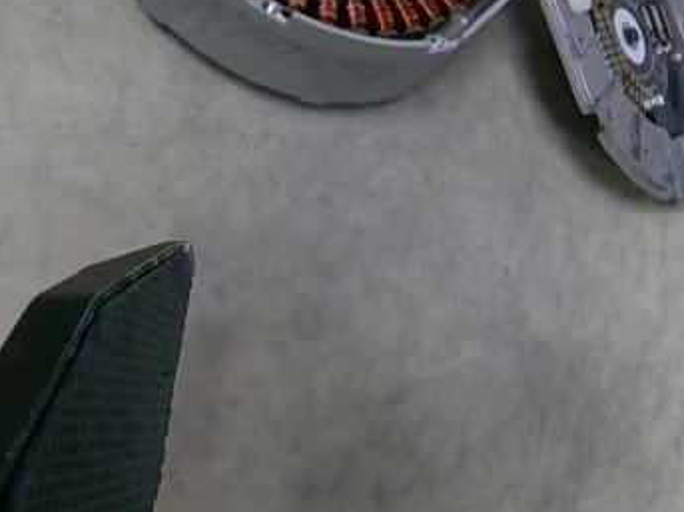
Compute the depth of the surface at (435, 433) in camera coordinates. Reply in plain English. 6.0 inches from the camera.
Compute the depth of the surface at (363, 477) in camera coordinates. Reply in plain English. 5.6 inches from the camera.
Compute the depth of the surface at (505, 459) in camera coordinates. Reply in plain English. 6.2 inches from the camera.
Compute the depth of the surface at (675, 395) in camera coordinates. Reply in plain English. 7.3 inches from the camera.
Compute the depth of the surface at (118, 273) in camera coordinates. Reply in plain English. 3.4 inches from the camera.
Compute the depth of the surface at (485, 427) in camera coordinates. Reply in plain English. 6.2 inches from the camera.
Let me know the depth of the surface at (124, 228). Reply in plain English. The camera is 5.2 inches from the surface at (124, 228).
